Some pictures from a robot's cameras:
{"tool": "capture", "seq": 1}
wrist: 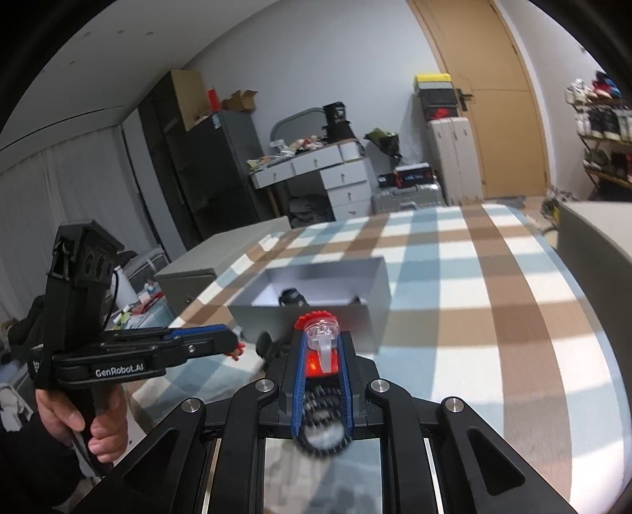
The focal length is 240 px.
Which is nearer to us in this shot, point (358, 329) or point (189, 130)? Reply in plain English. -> The nearer one is point (358, 329).
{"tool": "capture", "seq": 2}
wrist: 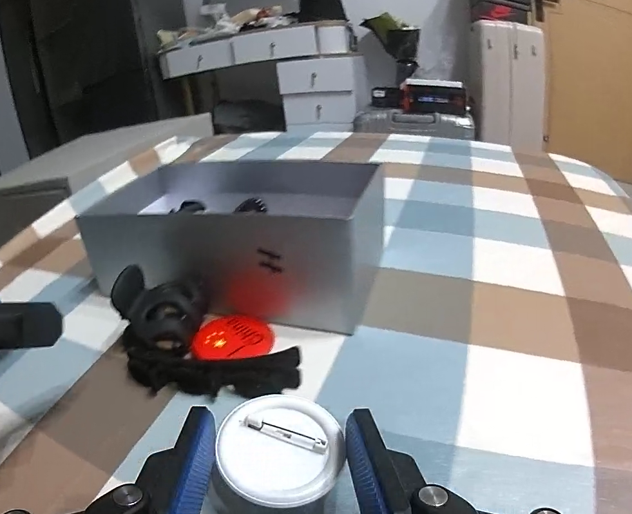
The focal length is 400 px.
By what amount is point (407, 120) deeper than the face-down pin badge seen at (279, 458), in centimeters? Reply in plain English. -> Roughly 132.0 centimetres farther from the camera.
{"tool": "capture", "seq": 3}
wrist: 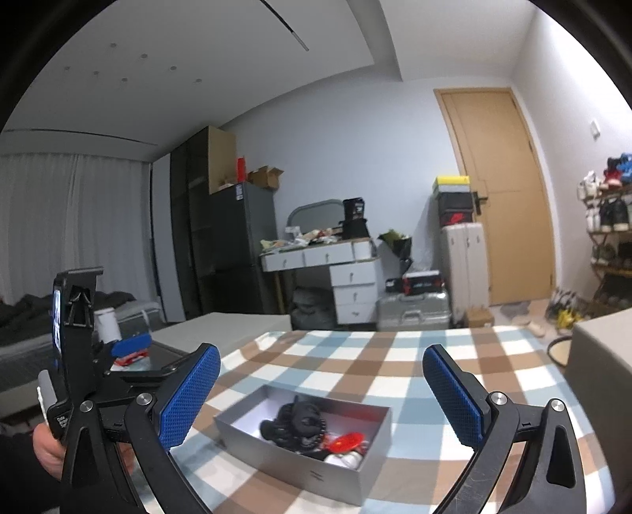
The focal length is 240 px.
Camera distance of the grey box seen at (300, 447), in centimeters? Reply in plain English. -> About 23.9 centimetres from the camera.
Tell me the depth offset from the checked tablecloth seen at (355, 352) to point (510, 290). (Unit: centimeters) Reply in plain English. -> 122.0 centimetres behind.
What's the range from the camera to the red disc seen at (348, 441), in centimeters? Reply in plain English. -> Somewhere near 22.7 centimetres.
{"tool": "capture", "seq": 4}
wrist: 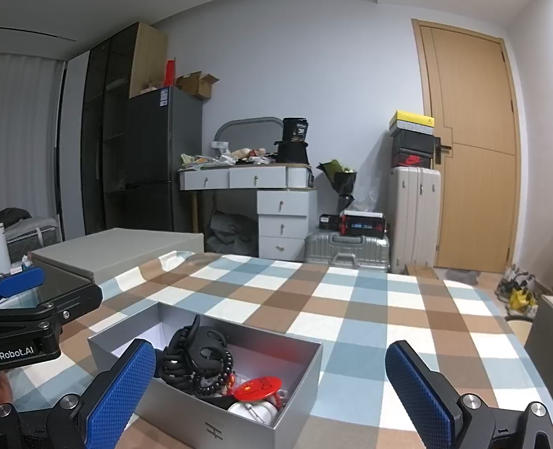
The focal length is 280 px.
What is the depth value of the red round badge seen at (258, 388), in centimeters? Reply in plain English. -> About 19.8 centimetres.
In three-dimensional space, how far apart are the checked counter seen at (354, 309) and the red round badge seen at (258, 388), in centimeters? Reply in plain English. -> approx 24.2 centimetres
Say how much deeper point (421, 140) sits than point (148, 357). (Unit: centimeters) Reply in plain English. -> 145.4 centimetres, approximately.
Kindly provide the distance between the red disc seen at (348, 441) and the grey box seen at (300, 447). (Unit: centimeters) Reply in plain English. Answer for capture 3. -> About 6.0 centimetres apart.
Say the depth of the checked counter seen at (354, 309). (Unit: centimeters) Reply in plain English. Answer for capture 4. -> I'd say 39.8 centimetres.
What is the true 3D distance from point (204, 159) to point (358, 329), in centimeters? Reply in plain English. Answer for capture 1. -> That's roughly 239.7 centimetres.
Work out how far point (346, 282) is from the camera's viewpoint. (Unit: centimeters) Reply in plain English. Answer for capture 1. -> That's 32.6 centimetres.
